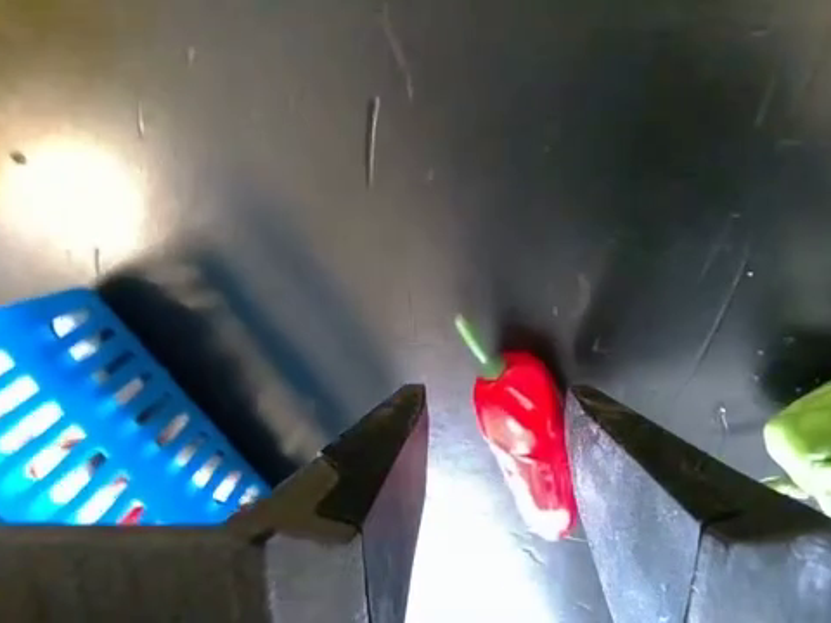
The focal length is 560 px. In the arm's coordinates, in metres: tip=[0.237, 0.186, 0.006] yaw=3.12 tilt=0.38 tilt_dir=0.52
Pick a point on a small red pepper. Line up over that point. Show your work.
Small red pepper: pixel (527, 440)
Going straight down, the gripper lands at: (504, 413)
Offset right in the image: about 0.006 m
Offset up in the image: about -0.003 m
Image right, in the arm's axes = (cos(yaw), sin(yaw)) = (cos(3.12), sin(3.12)) = (-1.000, 0.022)
Image up, in the arm's axes = (-sin(yaw), cos(yaw)) = (-0.022, -1.000)
Move = offset right * image right + offset up * image up = 0.006 * (-1.000, 0.022) + (-0.003) * (-0.022, -1.000) = (-0.006, 0.003) m
Target = tip + move = (0.237, 0.186) + (-0.006, 0.003) = (0.231, 0.189) m
Length of the move = sqrt((-0.006)^2 + 0.003^2) = 0.007 m
Lined up before moving (within 0.02 m)? 0.007 < 0.02, so yes
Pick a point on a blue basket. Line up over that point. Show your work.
Blue basket: pixel (42, 424)
Going straight down, the gripper lands at: (504, 413)
Offset right in the image: about -0.097 m
Offset up in the image: about -0.010 m
Image right, in the arm's axes = (cos(yaw), sin(yaw)) = (cos(3.12), sin(3.12)) = (-1.000, 0.022)
Image up, in the arm's axes = (-sin(yaw), cos(yaw)) = (-0.022, -1.000)
Move = offset right * image right + offset up * image up = -0.097 * (-1.000, 0.022) + (-0.010) * (-0.022, -1.000) = (0.097, 0.008) m
Target = tip + move = (0.237, 0.186) + (0.097, 0.008) = (0.334, 0.194) m
Length of the move = sqrt(0.097^2 + 0.008^2) = 0.097 m
Lined up before moving (within 0.02 m)? 0.097 >= 0.02, so no
